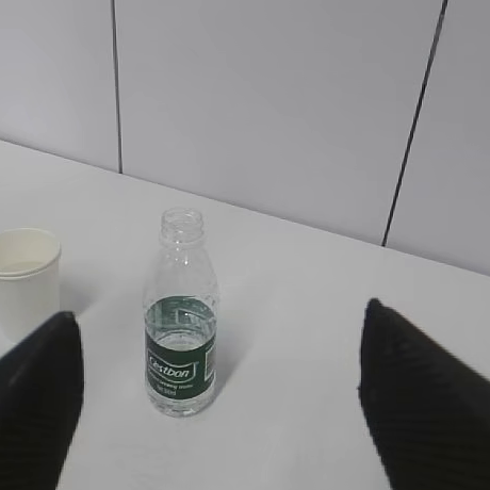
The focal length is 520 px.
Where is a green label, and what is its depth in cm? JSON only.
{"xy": [179, 375], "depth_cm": 40.6}
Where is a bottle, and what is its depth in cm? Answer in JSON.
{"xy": [181, 288], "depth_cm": 38.0}
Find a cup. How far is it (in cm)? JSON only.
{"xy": [16, 260], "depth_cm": 50.2}
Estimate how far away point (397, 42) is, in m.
0.568
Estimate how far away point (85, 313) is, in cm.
54.5
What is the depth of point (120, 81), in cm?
76.4
